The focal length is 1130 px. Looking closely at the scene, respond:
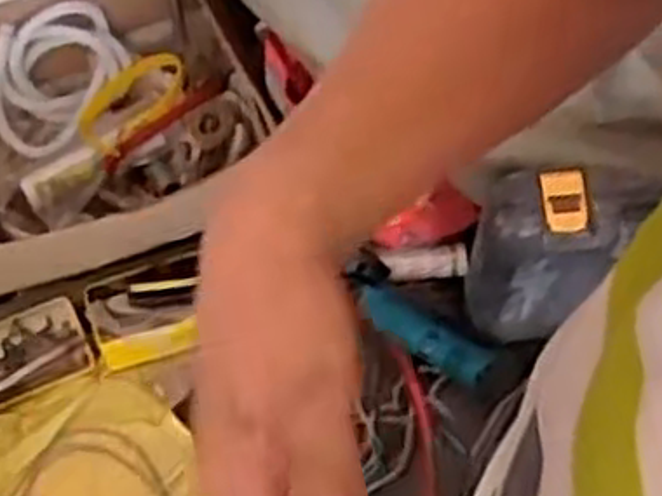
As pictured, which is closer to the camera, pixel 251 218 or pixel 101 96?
pixel 251 218

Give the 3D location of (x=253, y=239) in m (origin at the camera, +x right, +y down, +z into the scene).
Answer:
(-0.026, -0.003, 0.376)

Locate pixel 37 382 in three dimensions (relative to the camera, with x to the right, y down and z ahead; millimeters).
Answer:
(-397, 180, 1490)

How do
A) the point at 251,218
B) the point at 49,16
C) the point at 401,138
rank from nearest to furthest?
the point at 251,218
the point at 401,138
the point at 49,16

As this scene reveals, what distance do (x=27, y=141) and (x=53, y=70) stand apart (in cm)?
13.3

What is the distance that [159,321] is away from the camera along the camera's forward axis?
1471 mm

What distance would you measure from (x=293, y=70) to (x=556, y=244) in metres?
0.383

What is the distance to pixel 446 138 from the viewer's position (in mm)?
429

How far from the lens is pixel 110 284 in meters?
1.539

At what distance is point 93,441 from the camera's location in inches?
57.80

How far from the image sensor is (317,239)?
38.3 cm

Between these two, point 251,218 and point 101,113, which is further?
point 101,113

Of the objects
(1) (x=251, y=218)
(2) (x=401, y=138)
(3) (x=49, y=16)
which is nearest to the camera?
(1) (x=251, y=218)

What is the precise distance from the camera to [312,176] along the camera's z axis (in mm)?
387

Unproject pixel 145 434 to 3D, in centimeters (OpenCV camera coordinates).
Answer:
(-24.8, 24.8, 147.8)

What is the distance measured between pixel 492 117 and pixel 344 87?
0.212 feet

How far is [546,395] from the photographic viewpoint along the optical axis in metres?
0.412

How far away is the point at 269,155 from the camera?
0.388 metres

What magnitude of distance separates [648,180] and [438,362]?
0.342 m

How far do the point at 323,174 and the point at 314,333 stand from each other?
0.194 feet

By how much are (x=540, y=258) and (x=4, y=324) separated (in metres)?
0.727

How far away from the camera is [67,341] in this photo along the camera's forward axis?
1518mm
